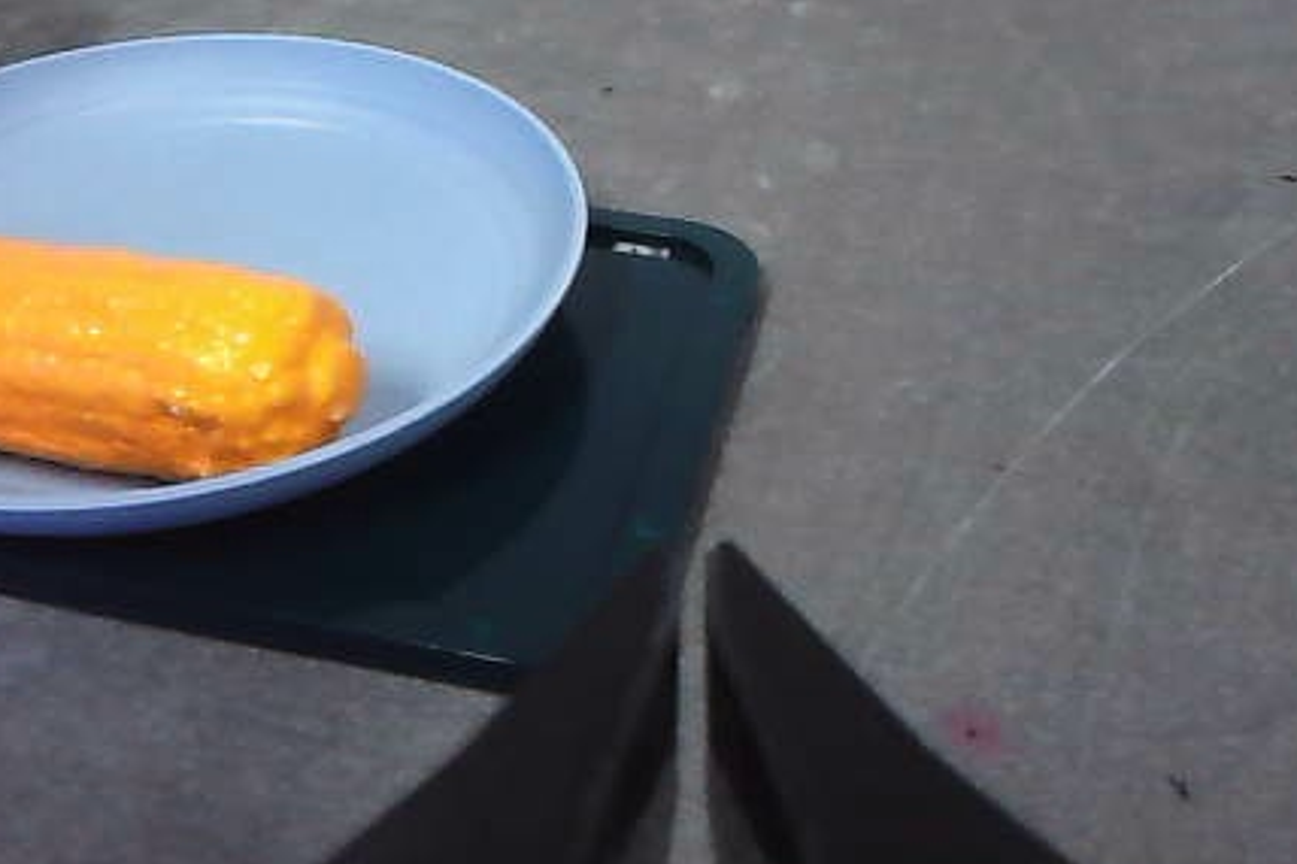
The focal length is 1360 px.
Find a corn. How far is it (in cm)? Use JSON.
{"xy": [71, 353], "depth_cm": 27.5}
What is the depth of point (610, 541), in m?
0.293
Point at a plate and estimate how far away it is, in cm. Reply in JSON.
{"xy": [368, 171], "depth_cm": 39.8}
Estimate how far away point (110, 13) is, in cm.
51.4
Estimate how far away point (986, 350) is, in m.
0.363
